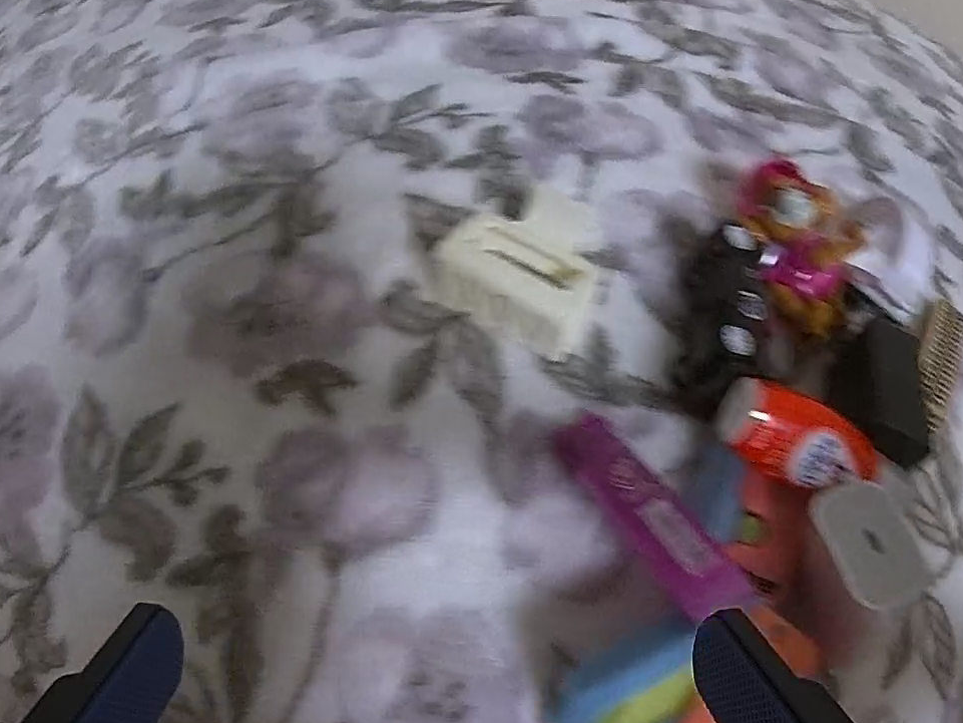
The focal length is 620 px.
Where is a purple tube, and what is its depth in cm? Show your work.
Pixel: (641, 507)
Edge pixels: (626, 542), (677, 497)
Size in the image = √((677 - 626)² + (542 - 497)²) = 68 px
Actual size ≈ 1.9 cm
Distance = focal length × actual size / size in the image = 620 × 1.9 / 68 = 17.3 cm
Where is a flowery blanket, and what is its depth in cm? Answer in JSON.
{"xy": [96, 331], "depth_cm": 22.8}
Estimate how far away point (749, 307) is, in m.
0.185
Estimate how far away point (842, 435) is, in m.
0.156
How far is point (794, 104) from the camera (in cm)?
25.9
